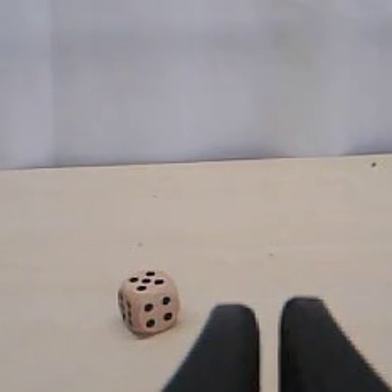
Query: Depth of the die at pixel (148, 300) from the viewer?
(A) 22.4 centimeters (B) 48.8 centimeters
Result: B
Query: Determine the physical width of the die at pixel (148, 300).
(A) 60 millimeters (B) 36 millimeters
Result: B
